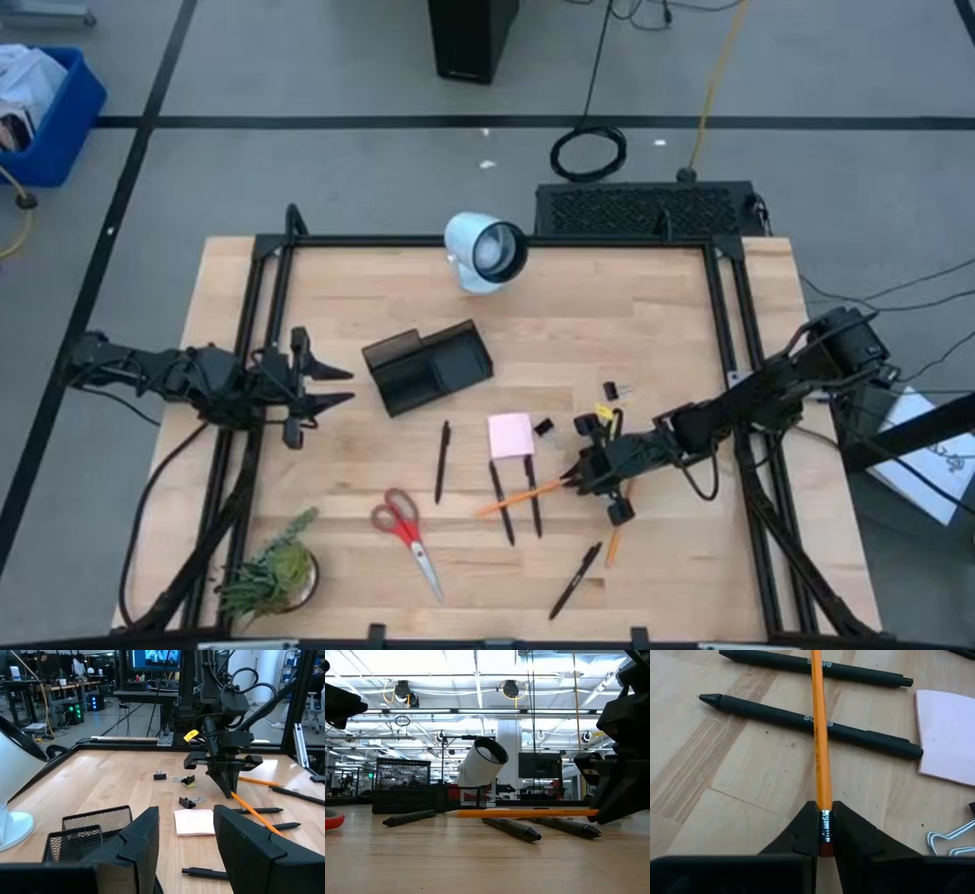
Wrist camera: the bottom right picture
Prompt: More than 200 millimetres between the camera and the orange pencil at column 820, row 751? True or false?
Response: false

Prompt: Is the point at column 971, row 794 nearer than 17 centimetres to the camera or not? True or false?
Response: true

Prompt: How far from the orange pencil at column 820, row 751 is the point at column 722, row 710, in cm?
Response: 7.1 centimetres

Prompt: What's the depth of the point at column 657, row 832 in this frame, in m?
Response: 0.095 metres

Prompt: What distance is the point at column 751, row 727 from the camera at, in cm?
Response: 13.1 centimetres

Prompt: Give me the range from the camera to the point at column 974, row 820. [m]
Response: 0.123 metres

